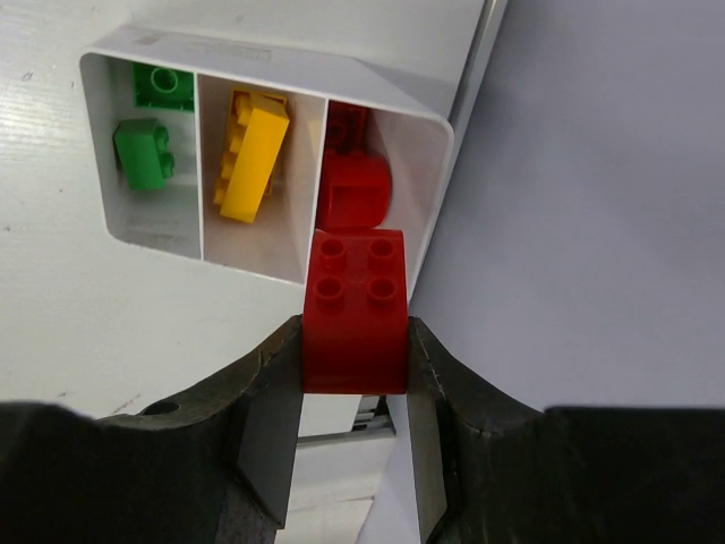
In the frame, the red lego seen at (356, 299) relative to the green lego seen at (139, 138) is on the right.
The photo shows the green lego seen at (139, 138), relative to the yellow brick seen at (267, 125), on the left.
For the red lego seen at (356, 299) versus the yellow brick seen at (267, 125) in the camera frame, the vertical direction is down.
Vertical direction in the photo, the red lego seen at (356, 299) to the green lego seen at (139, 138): up.
